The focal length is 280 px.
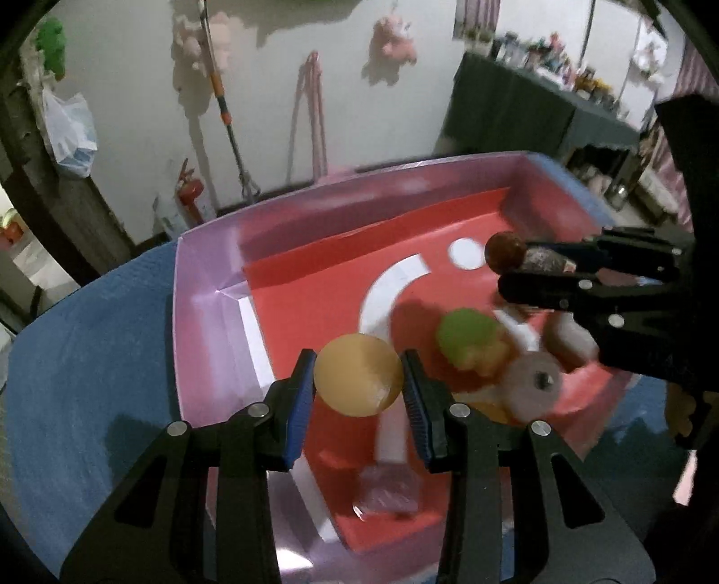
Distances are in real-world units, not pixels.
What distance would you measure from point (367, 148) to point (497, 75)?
0.769 m

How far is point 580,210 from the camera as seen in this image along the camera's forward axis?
183 millimetres

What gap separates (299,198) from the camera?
17.4 cm

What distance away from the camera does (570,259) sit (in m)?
0.122

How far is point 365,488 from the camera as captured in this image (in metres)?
0.118

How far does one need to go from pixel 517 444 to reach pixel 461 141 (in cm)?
160.6

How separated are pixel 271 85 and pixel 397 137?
28.27 inches

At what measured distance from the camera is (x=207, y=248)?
0.553ft

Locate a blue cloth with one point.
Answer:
[67, 382]

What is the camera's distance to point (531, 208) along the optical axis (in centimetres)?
23.5

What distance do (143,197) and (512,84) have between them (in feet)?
5.718

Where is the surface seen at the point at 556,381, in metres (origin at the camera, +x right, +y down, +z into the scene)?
(0.134, 0.064, 0.143)

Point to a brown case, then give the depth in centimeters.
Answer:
(570, 341), 16.3 centimeters

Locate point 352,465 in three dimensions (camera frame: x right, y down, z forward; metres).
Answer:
(-0.003, 0.108, 0.142)

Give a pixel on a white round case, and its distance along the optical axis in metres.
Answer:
(532, 386), 0.142 metres

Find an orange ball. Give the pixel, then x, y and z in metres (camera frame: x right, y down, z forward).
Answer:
(358, 377), at (0.000, 0.036, 0.107)

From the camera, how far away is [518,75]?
76.2cm

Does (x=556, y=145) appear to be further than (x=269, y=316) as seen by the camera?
Yes

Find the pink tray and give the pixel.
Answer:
[202, 314]

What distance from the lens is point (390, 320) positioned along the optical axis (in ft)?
0.641

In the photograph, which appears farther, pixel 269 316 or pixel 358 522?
pixel 269 316

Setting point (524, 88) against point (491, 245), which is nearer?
point (491, 245)

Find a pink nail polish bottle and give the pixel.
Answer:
(386, 494)
